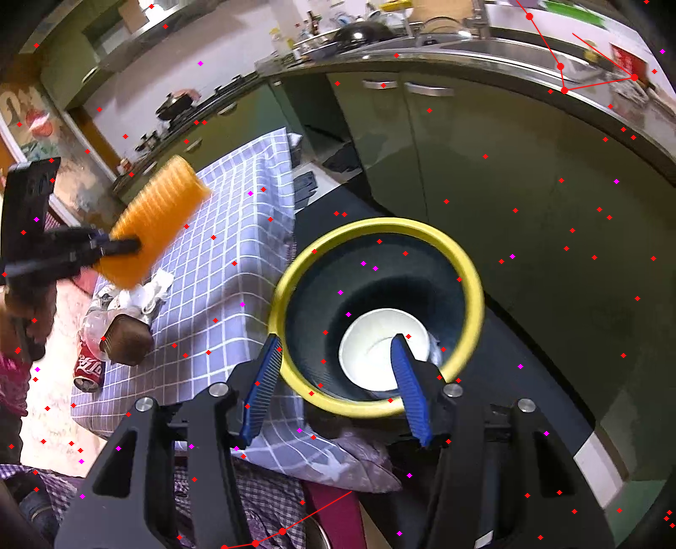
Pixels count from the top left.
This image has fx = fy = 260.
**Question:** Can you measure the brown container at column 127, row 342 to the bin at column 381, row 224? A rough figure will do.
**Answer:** 36 cm.

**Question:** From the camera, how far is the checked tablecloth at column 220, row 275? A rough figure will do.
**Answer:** 30 cm.

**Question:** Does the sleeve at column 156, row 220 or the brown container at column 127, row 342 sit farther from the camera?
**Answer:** The brown container.

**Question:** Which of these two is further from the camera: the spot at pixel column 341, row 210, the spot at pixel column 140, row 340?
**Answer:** The spot at pixel column 341, row 210.

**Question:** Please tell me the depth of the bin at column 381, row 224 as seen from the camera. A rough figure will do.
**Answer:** 32 cm.

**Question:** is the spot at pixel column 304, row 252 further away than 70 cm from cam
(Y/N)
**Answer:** N.

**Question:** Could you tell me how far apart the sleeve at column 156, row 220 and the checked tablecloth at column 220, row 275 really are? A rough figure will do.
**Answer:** 14 cm.

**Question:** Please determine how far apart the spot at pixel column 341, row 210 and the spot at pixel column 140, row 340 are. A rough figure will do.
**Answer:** 125 cm.

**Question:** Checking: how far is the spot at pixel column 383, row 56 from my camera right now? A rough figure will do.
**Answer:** 47 cm.

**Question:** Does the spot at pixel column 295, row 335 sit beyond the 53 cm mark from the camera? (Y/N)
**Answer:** N.

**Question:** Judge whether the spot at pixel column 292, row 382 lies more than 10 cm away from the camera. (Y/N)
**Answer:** Y.

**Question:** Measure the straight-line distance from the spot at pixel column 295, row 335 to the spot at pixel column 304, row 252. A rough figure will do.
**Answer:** 11 cm.

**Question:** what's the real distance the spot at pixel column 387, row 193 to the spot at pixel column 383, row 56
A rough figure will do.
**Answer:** 61 cm.

